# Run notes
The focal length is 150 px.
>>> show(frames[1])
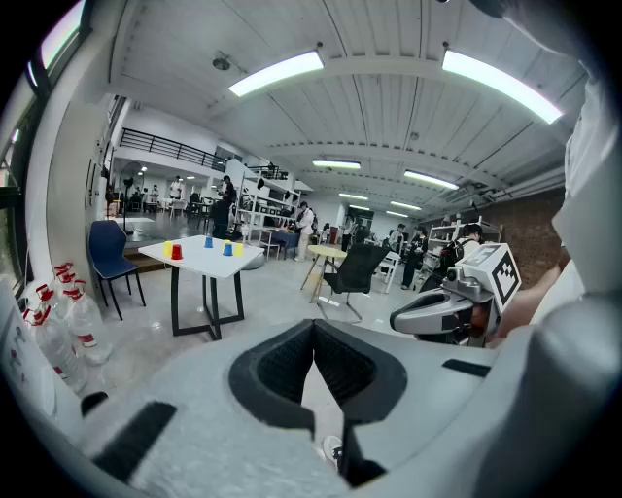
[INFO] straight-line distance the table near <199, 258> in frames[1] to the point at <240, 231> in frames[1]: 2.82 m
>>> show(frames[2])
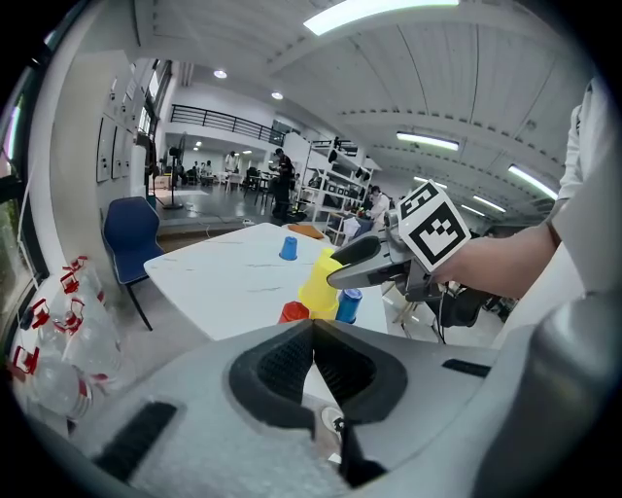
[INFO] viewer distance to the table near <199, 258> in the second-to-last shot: 0.77 m
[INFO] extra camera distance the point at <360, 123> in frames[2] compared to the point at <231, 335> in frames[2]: 2.34 m
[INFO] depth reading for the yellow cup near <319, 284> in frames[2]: 0.23 m
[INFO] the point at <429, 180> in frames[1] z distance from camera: 2.48 m
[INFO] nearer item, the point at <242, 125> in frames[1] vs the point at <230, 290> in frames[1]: the point at <230, 290> in frames[1]
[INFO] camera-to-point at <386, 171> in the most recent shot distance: 4.48 m
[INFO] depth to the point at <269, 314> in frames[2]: 0.31 m
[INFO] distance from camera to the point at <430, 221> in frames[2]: 0.12 m
